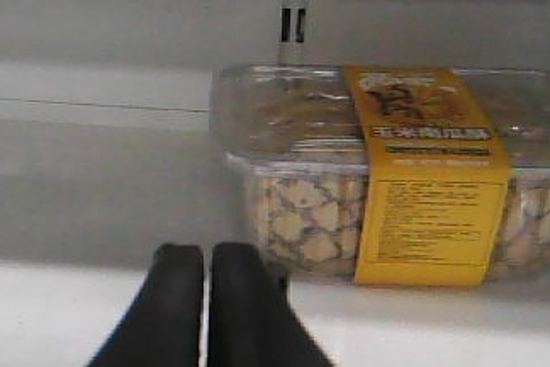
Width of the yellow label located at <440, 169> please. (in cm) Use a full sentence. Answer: From the image, the width of the yellow label located at <440, 169> is estimated at 7.1 cm.
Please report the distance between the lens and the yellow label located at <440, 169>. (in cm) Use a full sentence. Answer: The yellow label located at <440, 169> is at a depth of 44.0 cm.
